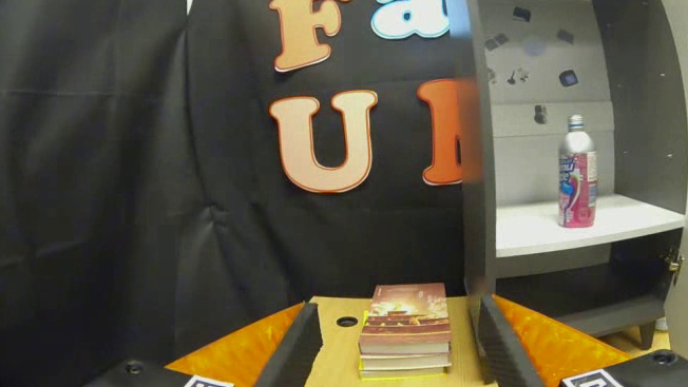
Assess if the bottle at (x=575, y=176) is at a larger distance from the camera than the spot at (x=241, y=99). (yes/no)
No.
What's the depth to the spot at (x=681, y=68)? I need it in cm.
29.8cm.
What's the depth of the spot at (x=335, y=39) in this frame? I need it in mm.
907mm.
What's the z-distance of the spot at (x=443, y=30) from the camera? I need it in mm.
827mm.
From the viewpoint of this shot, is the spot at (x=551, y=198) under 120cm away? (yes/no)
Yes.
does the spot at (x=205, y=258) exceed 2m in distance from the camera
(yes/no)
No.
